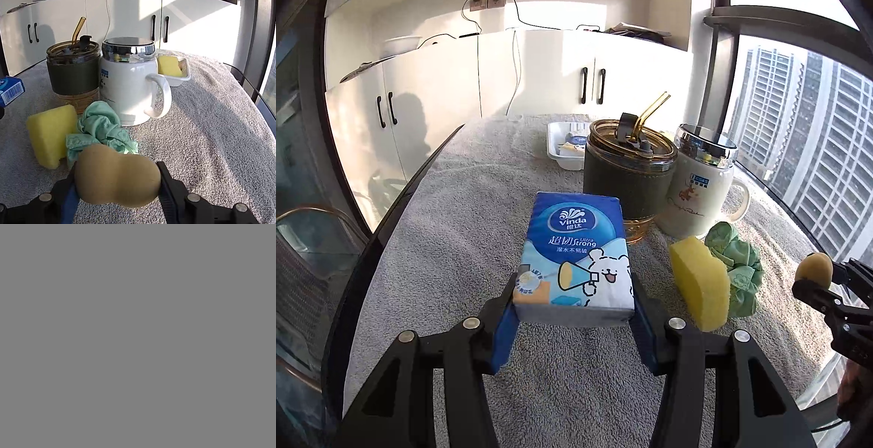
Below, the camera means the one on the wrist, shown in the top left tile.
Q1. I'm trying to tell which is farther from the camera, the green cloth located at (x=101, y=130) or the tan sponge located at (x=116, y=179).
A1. green cloth

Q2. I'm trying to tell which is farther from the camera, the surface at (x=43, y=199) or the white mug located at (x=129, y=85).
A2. white mug located at (x=129, y=85)

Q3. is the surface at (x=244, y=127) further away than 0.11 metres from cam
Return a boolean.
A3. true

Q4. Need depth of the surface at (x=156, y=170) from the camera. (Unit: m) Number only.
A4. 0.097

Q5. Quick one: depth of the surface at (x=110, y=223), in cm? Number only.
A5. 13.4

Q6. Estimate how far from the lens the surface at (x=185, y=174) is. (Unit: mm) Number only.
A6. 190

